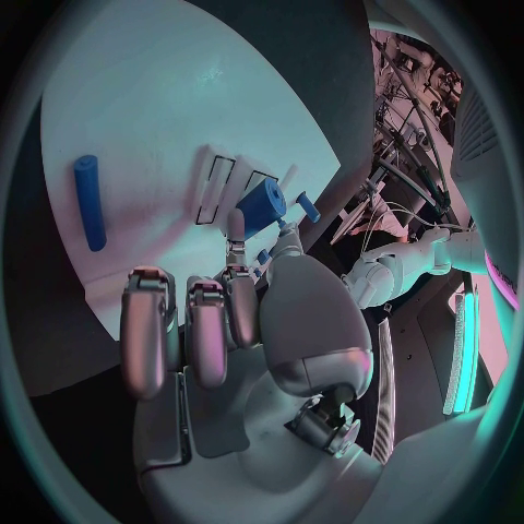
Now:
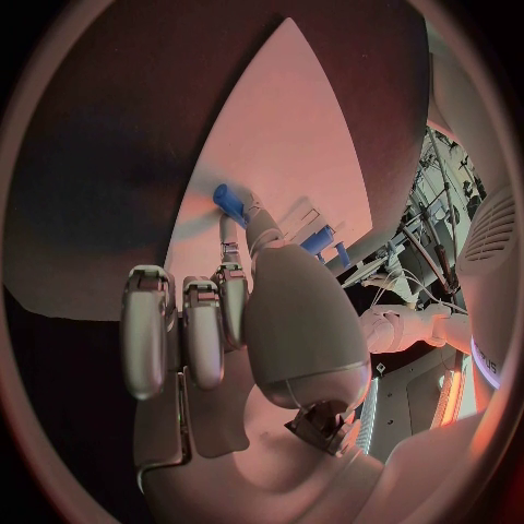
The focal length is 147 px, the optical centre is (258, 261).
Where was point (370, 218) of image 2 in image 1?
[335, 157]
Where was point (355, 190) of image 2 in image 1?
[288, 115]
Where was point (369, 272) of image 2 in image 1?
[354, 220]
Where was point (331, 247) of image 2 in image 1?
[291, 203]
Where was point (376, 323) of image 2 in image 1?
[369, 273]
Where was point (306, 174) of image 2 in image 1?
[181, 118]
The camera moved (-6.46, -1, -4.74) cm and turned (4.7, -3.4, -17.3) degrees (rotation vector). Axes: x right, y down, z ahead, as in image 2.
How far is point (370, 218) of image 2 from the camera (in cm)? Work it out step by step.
Match in image 1: (335, 157)
Lens distortion: too large to triangulate
Depth: about 25.7 cm
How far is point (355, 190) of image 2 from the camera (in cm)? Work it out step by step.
Match in image 1: (288, 115)
Lens distortion: too large to triangulate
Depth: about 16.2 cm
